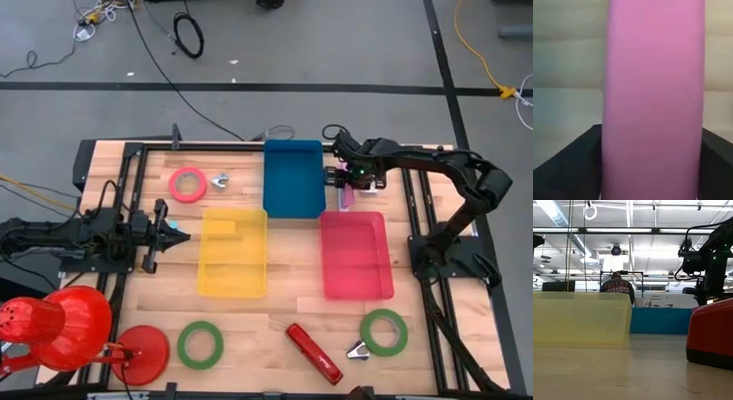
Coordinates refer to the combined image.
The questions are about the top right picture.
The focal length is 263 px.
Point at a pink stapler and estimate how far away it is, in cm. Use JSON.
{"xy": [652, 64], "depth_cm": 8.3}
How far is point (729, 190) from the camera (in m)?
0.07
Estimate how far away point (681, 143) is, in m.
0.08
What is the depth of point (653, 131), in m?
0.08
